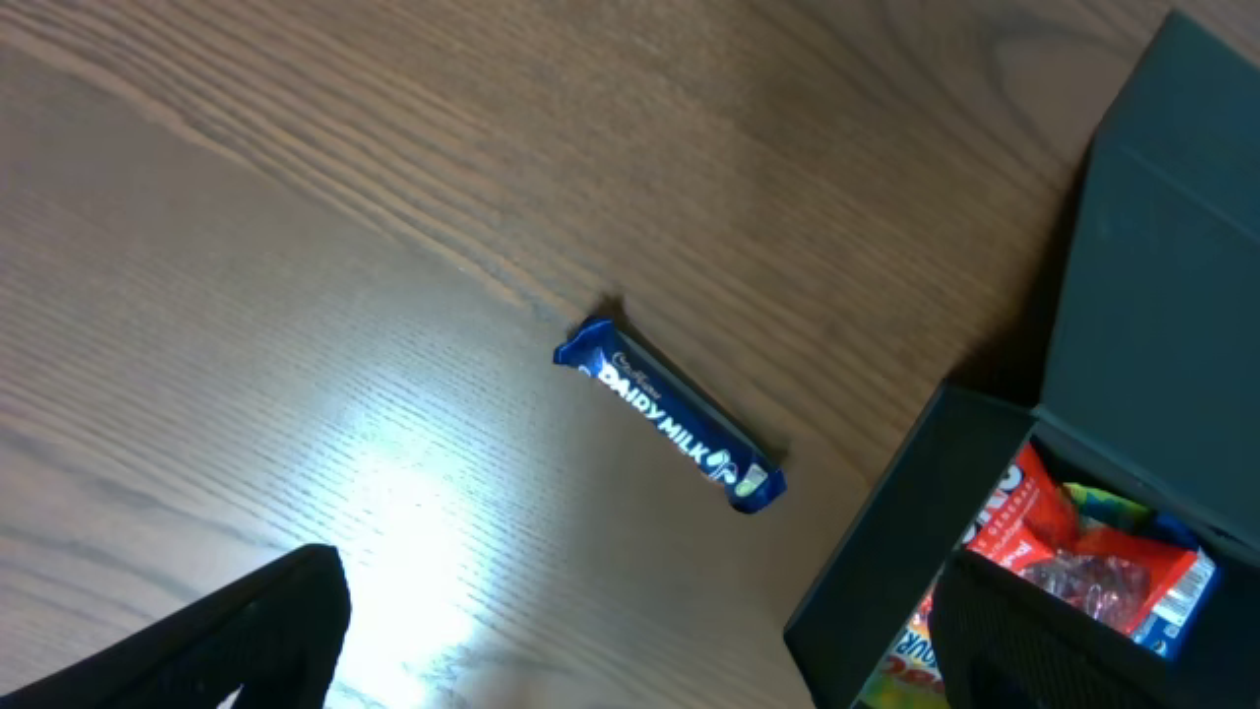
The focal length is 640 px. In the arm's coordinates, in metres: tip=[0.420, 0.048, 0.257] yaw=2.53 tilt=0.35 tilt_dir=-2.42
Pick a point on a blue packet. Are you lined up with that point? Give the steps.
Blue packet: pixel (601, 351)
Where the gripper would land: (592, 368)
Offset right in the image ≈ 0.004 m
Offset up in the image ≈ 0.009 m
Image right, in the arm's axes = (cos(yaw), sin(yaw)) = (cos(2.53), sin(2.53)) = (-0.819, 0.574)
Image up, in the arm's axes = (-sin(yaw), cos(yaw)) = (-0.574, -0.819)
Move = offset right * image right + offset up * image up = 0.004 * (-0.819, 0.574) + 0.009 * (-0.574, -0.819) = (-0.008, -0.005) m
Goal = tip + move = (0.420, 0.048) + (-0.008, -0.005) = (0.412, 0.043) m
Distance to move = sqrt((-0.008)^2 + (-0.005)^2) = 0.009 m
Lined up (within 0.02 m)? 0.009 < 0.02, so yes
